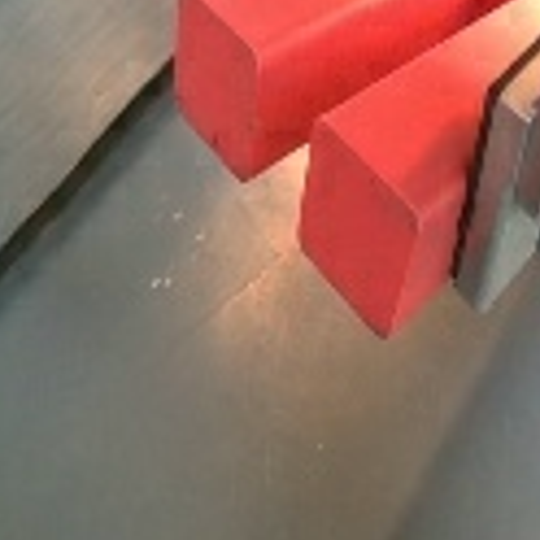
So how far away from us is pixel column 119, row 211 in this picture? I need it in cm. Say it as you would aloud.
twenty-eight centimetres

Find the real distance, not the image one, between pixel column 455, row 250 and pixel column 285, row 529. I need it in cm. Say it as you would aloud.
eleven centimetres

How far does pixel column 193, row 428 lie from the point of view of this shot? I need it in cm. Say it as you would aloud.
twenty-three centimetres

what depth is pixel column 455, row 250 at
I need it in cm. Say it as you would aloud.
thirteen centimetres

What depth would a depth sensor at the camera report for pixel column 145, row 58? I need it in cm. Say it as you would aloud.
thirty centimetres

